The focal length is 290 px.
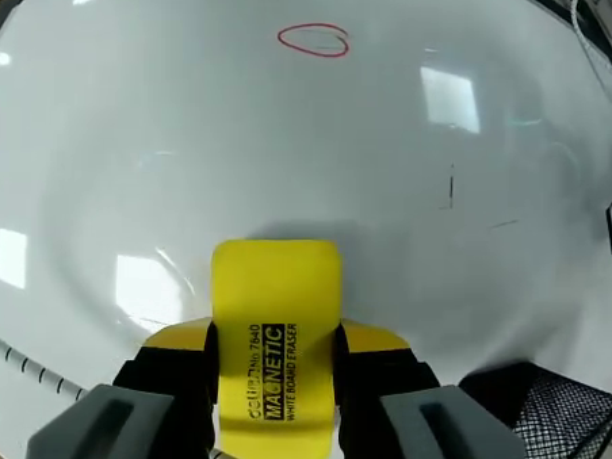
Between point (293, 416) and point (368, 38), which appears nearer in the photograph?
point (293, 416)

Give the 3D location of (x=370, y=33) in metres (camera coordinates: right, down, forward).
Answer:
(0.043, -0.118, 0.142)

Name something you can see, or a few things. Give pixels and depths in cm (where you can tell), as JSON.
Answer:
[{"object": "eraser", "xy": [272, 343], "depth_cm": 9.5}, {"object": "mesh cup", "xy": [567, 417]}]

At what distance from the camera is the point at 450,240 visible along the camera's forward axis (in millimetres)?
138

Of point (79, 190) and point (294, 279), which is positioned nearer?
point (294, 279)

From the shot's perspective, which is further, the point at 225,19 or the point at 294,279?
the point at 225,19

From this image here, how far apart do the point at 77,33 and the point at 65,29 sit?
2.5 centimetres

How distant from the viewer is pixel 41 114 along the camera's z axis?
123 millimetres

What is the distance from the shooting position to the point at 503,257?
14.0 centimetres

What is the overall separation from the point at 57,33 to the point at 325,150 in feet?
0.824

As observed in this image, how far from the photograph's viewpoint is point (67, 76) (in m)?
0.126

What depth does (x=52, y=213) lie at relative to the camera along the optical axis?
0.122 meters

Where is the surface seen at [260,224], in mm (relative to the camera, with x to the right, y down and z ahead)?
(-21, -2, 131)

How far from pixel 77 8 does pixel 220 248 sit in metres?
0.257

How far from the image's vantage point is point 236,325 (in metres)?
0.095

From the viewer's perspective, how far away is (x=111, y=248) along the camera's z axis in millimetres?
125

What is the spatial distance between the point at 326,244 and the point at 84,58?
0.204 m

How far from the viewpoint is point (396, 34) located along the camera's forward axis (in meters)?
0.143
